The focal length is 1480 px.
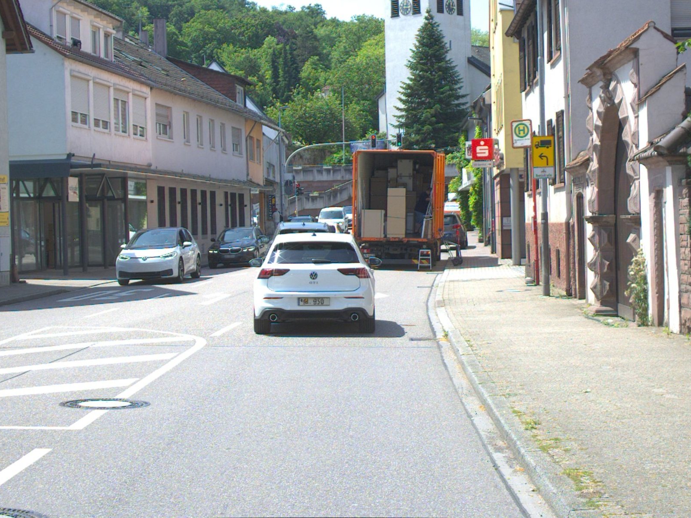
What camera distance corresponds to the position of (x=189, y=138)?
6088 cm

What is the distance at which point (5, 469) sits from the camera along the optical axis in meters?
9.47

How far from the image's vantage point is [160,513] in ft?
26.8

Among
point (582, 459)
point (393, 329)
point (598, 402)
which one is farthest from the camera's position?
point (393, 329)

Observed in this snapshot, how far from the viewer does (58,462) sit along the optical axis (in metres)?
9.78

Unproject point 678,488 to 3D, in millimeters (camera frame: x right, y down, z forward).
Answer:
(1825, 1251, 8148)

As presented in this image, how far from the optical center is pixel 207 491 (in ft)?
28.5

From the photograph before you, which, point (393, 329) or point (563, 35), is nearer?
point (393, 329)

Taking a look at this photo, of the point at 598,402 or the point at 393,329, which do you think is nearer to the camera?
the point at 598,402

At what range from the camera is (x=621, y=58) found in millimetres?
22976

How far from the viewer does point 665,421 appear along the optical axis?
10779 millimetres

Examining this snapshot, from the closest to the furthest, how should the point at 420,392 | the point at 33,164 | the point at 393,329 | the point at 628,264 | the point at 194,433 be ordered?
1. the point at 194,433
2. the point at 420,392
3. the point at 393,329
4. the point at 628,264
5. the point at 33,164

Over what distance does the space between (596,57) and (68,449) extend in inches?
778

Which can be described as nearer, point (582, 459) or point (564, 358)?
point (582, 459)

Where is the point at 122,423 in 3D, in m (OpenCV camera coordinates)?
(-1.78, 1.30, 11.75)

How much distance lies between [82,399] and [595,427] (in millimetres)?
4937

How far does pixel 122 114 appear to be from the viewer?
167 feet

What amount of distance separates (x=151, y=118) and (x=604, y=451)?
152 feet

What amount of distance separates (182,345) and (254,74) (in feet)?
194

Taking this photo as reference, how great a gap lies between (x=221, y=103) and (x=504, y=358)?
1995 inches

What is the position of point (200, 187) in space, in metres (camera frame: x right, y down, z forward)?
(-6.17, -3.05, 62.95)

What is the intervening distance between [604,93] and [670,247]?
258 inches

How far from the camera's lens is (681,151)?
17718 mm
